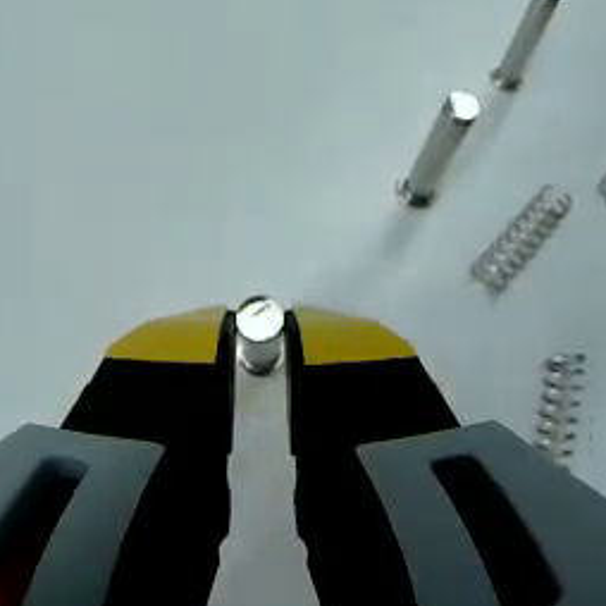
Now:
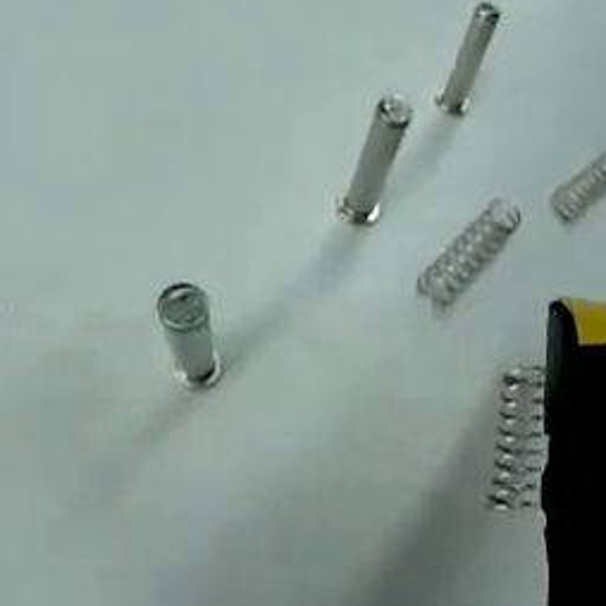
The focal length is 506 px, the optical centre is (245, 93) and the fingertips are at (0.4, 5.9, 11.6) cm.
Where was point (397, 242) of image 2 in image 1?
[452, 225]
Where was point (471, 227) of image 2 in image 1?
[523, 214]
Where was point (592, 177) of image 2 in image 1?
out of view
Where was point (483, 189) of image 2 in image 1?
[534, 172]
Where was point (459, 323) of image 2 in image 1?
[509, 309]
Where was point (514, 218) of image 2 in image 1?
[564, 204]
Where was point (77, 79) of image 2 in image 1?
[126, 55]
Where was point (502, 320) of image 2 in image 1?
[549, 306]
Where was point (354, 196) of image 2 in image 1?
[413, 181]
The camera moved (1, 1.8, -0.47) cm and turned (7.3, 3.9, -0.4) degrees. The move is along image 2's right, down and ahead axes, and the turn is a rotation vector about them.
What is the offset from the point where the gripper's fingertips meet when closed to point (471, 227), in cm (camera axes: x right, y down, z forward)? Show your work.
Same point in image 1: (523, 214)
Lens distortion: large, but it mostly cancels out here
With the camera's turn undone = (523, 214) rotated by (-7.3, -3.9, 0.4) degrees = (488, 281)
Shift in y = 281 - 227 = 54 px
Pixels from centre = 281 - 93 = 188 px
Depth = (focal length * move down - pixels from centre * move ahead) / shift = (506 * 1.8 - 188 * (-0.47)) / 54 = (910.8 - (-88.36)) / 54 = 999.16 / 54 = 18.5 cm
Right of the camera: about 9.1 cm
Down from the camera: about 5.5 cm
Offset = (right, down, depth) - fingertips = (9.1, 5.5, 18.5) - (0.4, 5.9, 11.6) = (8.7, -0.4, 6.9) cm
Between the fingers? no
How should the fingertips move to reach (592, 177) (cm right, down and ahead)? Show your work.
Same point in image 1: out of view, so can't triangulate
Estimated depth: about 19.2 cm
Right of the camera: about 16.1 cm
Down from the camera: about 3.9 cm
Offset = (right, down, depth) - fingertips = (16.1, 3.9, 19.2) - (0.4, 5.9, 11.6) = (15.7, -2.0, 7.6) cm
Between the fingers? no
